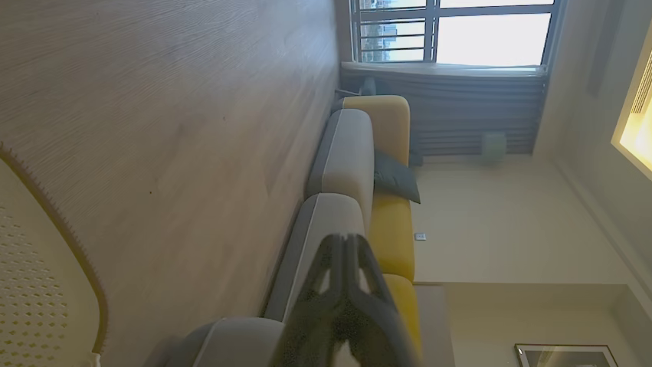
What depth does the camera see point (210, 204) at (cm)? Tell me briefly.
=> Roughly 106 centimetres from the viewpoint.
Compute the norm of the vector from point (210, 204) to point (565, 144). [cm] Tell me briefly.
=> Close to 430 centimetres.
Could you estimate how much farther point (574, 54) is from the camera than point (426, 246) (cm)? Tell me briefly.
=> Around 55 centimetres deeper.
Which is nearer in depth, point (604, 113) or point (565, 144)? Tell me briefly.
=> The nearer one is point (604, 113).
camera to point (568, 40) distance pls
[cm] Tell me briefly.
=> That's 355 centimetres.
In this photo, does point (617, 181) lie less than 660 centimetres from the point the shot was taken from? (Y/N)
=> Y.
